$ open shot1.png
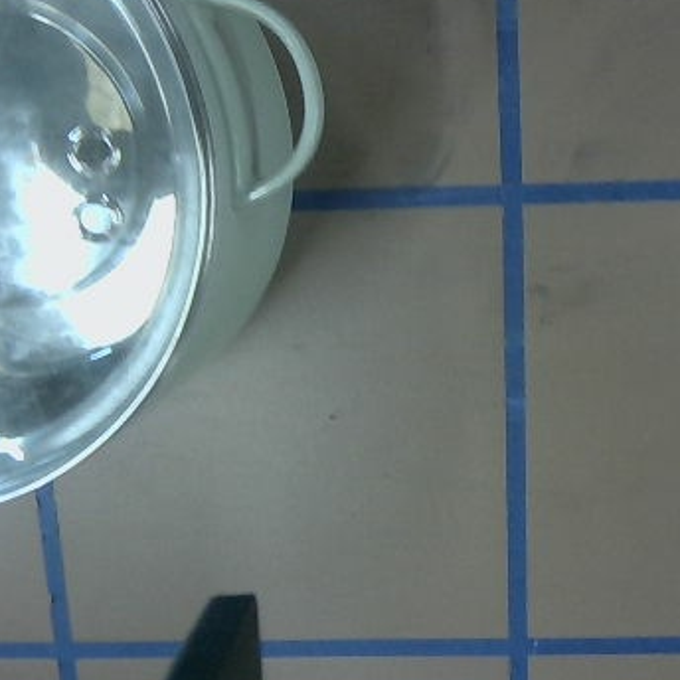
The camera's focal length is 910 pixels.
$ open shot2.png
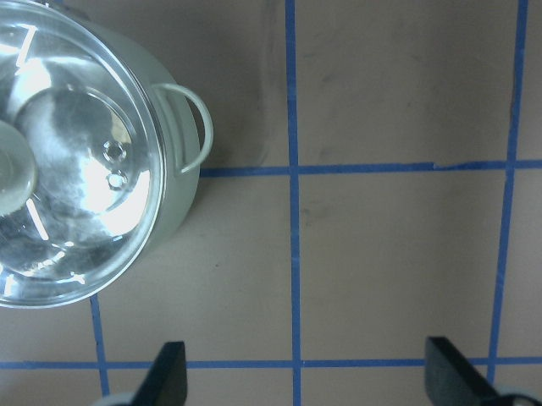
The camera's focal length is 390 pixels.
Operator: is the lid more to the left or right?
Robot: left
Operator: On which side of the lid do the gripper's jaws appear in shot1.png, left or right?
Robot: right
